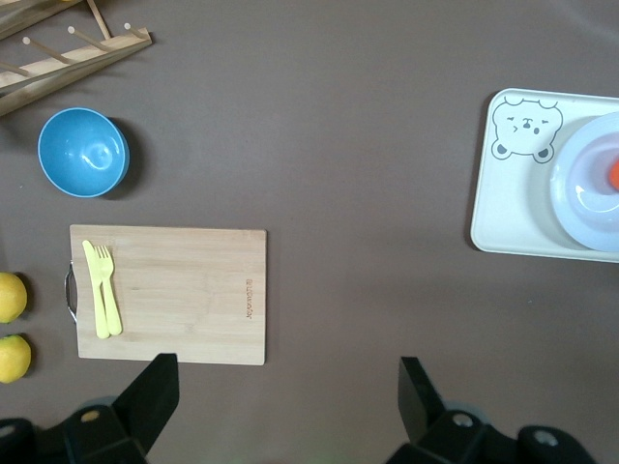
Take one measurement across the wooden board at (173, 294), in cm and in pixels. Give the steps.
Real span ≈ 32.4 cm
Edges: (77, 291), (265, 297)
Span in pixels = √((265 − 77)² + (297 − 291)²) = 188 px
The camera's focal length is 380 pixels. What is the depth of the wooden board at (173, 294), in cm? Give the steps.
Distance = focal length × real span / span in pixels = 380 × 32.4 / 188 = 65.5 cm
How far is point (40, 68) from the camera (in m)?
0.562
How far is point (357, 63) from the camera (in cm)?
59.7
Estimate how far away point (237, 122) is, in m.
0.610
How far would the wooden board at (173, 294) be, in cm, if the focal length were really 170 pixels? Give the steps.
Distance = focal length × real span / span in pixels = 170 × 32.4 / 188 = 29.3 cm
